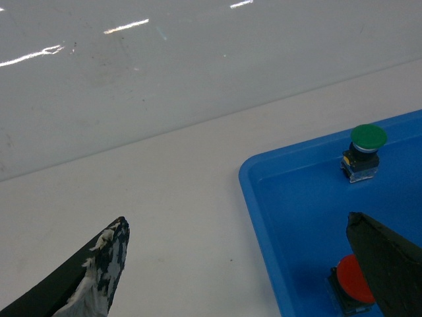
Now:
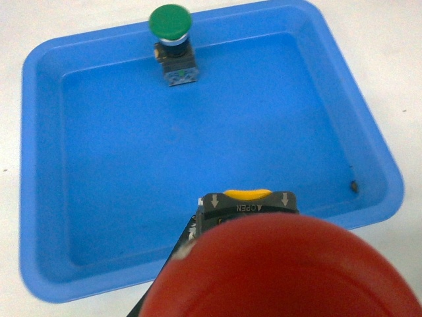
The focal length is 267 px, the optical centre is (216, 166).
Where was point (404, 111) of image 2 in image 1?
out of view
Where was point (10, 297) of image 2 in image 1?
out of view
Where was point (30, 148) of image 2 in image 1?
[265, 237]
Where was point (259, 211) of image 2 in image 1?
out of view
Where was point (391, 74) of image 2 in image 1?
out of view
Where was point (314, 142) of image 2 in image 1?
out of view
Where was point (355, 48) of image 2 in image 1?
out of view
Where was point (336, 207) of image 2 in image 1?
out of view
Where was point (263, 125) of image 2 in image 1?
out of view
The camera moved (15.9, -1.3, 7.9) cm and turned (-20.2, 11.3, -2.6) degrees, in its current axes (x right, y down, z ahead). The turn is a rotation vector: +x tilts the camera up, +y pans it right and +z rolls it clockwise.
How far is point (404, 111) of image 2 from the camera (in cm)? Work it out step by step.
In image 1: out of view, so can't triangulate
Depth by eye ≈ 29.1 cm
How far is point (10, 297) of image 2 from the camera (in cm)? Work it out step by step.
In image 1: out of view, so can't triangulate
Depth by eye ≈ 22.2 cm
